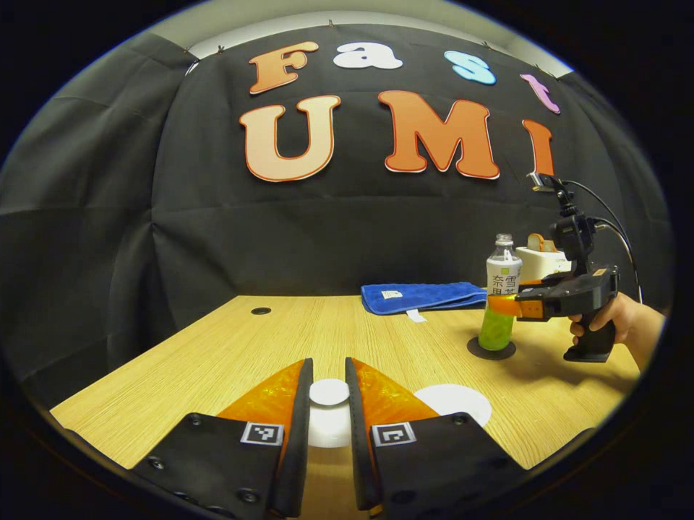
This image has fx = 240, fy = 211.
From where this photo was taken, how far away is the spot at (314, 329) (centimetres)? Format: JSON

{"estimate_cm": 50}

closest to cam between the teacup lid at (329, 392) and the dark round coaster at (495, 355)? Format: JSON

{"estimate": "teacup lid"}

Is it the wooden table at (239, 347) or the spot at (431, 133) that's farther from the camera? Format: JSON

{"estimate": "spot at (431, 133)"}

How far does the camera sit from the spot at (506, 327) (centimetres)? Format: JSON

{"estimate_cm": 32}

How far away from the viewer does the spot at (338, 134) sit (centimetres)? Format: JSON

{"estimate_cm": 60}

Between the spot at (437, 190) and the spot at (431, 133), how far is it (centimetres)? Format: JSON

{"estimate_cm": 20}

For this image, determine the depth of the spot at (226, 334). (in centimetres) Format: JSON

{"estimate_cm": 44}

